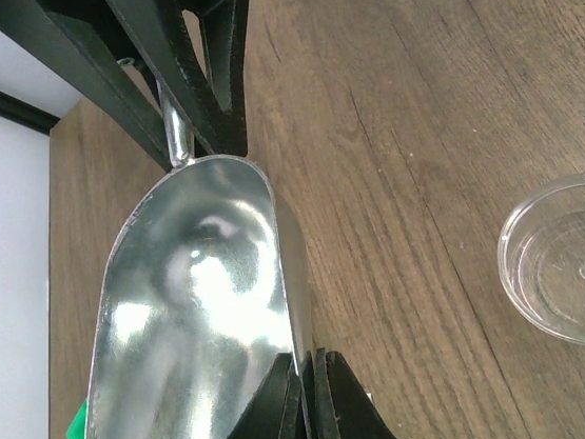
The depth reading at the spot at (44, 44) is 5 in.
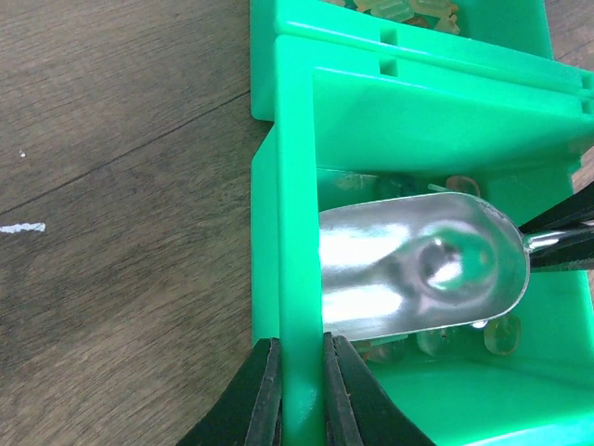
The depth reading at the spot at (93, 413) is 5 in.
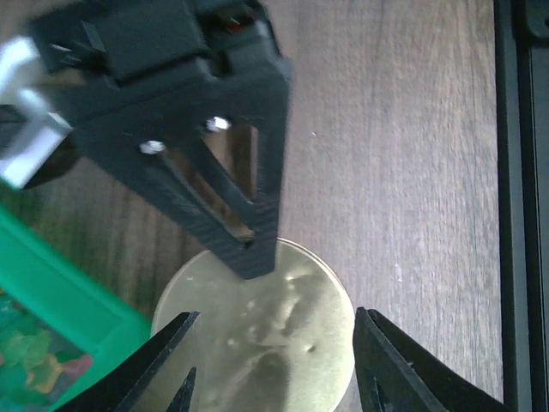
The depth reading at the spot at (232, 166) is 8 in.
